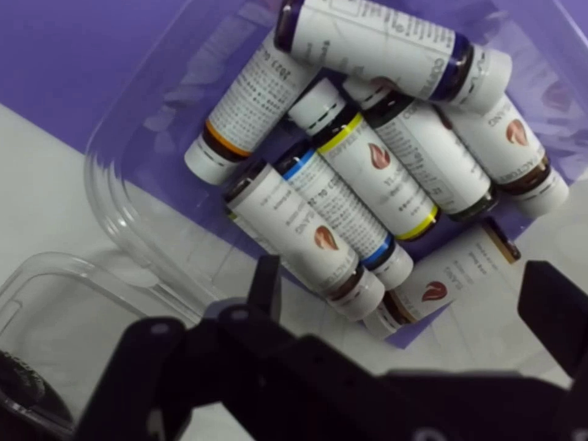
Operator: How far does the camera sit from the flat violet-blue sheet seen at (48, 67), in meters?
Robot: I'd say 0.203 m.
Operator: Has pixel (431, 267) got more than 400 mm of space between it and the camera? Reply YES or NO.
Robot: NO
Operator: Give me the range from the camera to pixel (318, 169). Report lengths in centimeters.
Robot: It's roughly 18.8 cm from the lens.
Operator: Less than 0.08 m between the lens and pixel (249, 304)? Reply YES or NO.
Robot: NO
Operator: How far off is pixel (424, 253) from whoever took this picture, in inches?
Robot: Looks like 8.4 in.
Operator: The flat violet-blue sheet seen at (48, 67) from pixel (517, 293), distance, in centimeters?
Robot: Around 24.7 cm, point to point.
